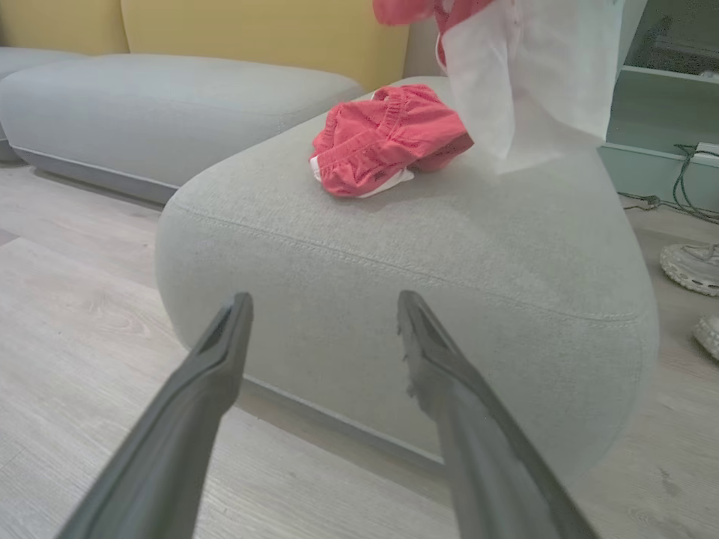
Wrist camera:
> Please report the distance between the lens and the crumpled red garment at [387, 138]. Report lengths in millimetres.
390 mm or so.
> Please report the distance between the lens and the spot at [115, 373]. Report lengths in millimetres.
632 mm or so.
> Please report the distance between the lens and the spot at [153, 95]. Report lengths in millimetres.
916 mm or so.
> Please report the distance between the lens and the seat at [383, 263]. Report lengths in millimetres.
373 mm or so.
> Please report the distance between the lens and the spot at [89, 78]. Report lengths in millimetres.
1010 mm or so.
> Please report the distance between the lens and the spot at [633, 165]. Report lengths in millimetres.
1379 mm or so.
